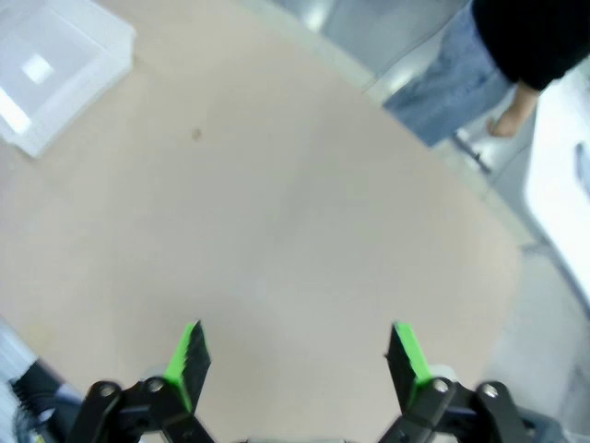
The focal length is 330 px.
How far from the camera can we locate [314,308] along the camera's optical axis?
421 mm

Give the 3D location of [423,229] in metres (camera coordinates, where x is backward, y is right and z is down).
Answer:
(-0.497, 0.198, -0.005)

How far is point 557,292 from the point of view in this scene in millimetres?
1724

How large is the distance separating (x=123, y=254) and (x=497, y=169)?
1913 mm

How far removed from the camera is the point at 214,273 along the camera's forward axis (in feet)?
1.280

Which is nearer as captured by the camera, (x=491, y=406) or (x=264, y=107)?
(x=491, y=406)

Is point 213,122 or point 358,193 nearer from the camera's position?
point 213,122

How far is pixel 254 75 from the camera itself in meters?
0.455

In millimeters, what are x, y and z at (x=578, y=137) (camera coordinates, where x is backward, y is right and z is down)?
(-838, 987, -334)

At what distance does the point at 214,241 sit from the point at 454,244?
14.94 inches

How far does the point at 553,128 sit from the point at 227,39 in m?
0.940

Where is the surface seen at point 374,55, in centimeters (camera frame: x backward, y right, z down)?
(-171.3, 45.3, -101.5)

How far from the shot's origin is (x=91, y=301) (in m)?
0.339

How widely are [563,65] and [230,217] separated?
28.48 inches

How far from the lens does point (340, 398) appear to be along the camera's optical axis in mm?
410

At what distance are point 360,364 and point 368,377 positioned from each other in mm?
23

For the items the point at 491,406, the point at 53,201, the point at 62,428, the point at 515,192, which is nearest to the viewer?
the point at 491,406

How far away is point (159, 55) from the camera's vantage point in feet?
1.367

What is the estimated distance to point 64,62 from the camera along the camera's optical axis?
0.369 meters

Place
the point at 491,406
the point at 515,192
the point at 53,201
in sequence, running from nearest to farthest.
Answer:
1. the point at 491,406
2. the point at 53,201
3. the point at 515,192

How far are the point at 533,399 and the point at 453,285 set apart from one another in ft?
6.002

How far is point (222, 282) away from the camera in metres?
0.391

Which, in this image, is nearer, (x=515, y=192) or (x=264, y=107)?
(x=264, y=107)
